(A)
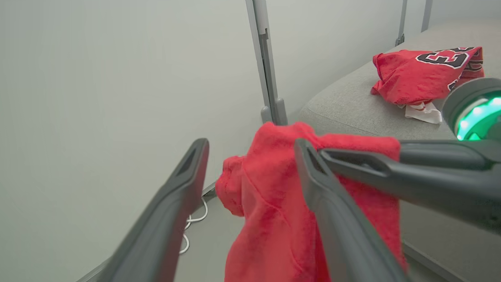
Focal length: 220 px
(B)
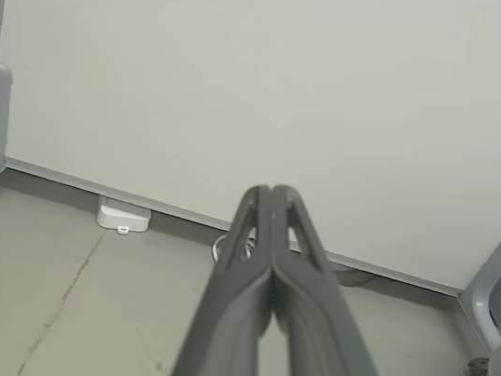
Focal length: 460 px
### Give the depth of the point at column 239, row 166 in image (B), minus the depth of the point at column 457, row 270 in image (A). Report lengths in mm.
427 millimeters

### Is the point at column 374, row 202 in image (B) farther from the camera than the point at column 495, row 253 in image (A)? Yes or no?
yes

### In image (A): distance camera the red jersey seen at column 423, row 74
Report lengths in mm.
378 millimeters

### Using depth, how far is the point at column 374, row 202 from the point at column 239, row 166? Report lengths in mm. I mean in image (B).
261 millimeters

